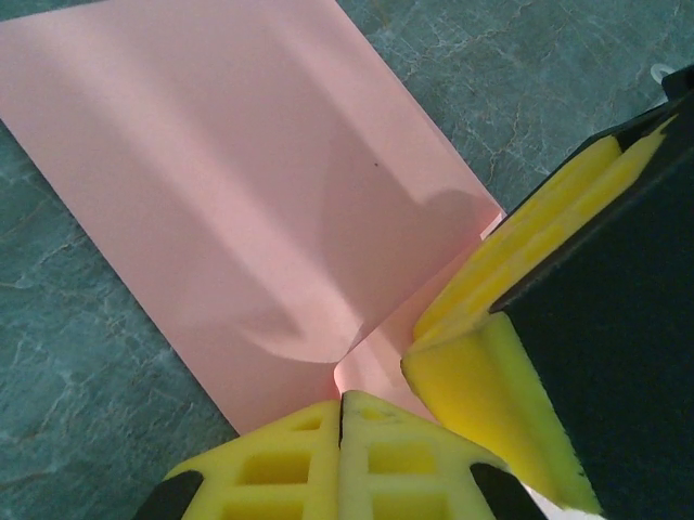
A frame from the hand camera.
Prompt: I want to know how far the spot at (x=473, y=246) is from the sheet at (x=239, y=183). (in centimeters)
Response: 6.9 cm.

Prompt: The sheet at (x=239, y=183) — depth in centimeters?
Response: 10.6 cm.

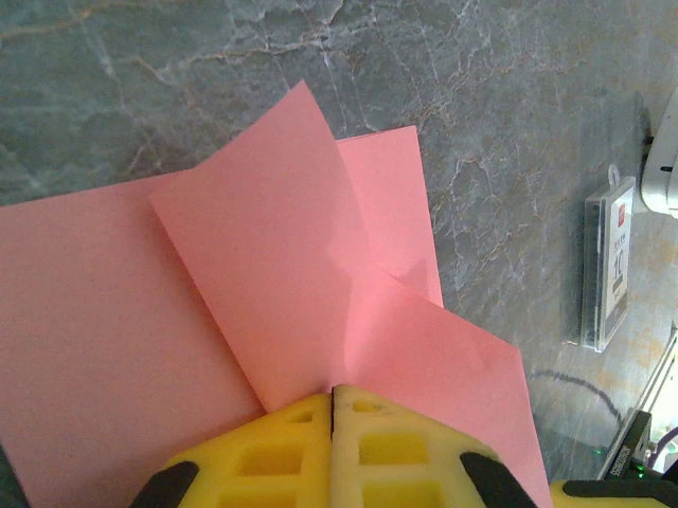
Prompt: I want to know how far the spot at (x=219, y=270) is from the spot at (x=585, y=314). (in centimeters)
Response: 22.9 cm.

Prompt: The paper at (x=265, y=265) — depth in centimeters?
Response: 7.6 cm.

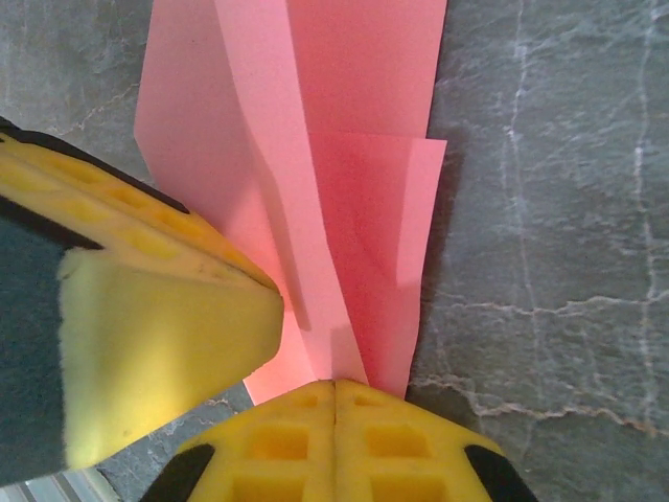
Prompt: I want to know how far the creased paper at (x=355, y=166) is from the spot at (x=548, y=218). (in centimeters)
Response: 3.9 cm.

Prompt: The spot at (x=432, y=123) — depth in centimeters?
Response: 8.3 cm.

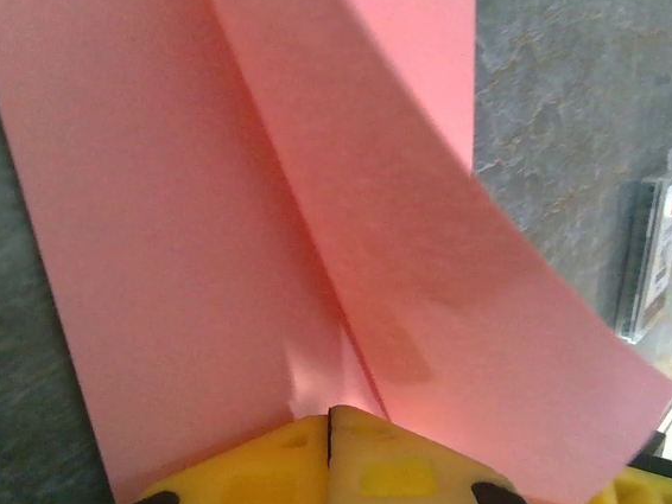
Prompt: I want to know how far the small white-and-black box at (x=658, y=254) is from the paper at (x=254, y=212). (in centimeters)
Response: 24.6 cm.

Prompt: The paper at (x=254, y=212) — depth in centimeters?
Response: 7.5 cm.

